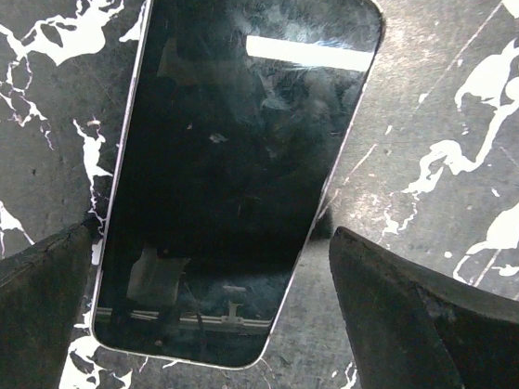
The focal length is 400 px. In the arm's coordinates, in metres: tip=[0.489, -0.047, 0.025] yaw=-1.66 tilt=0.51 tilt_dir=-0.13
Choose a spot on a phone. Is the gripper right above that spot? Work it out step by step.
Phone: at (259, 45)
Where the gripper would land: (209, 233)
Offset right in the image ~ 0.016 m
Offset up in the image ~ 0.067 m
Image right, in the arm's axes = (cos(yaw), sin(yaw)) = (cos(-1.66), sin(-1.66)) = (-0.089, -0.996)
Image up, in the arm's axes = (-sin(yaw), cos(yaw)) = (0.996, -0.089)
Move = offset right * image right + offset up * image up = 0.016 * (-0.089, -0.996) + 0.067 * (0.996, -0.089) = (0.065, -0.022) m
Goal = tip + move = (0.489, -0.047) + (0.065, -0.022) = (0.554, -0.069) m
Length of the move = sqrt(0.065**2 + (-0.022)**2) = 0.069 m
Lined up (within 0.02 m)? 0.069 >= 0.02, so no
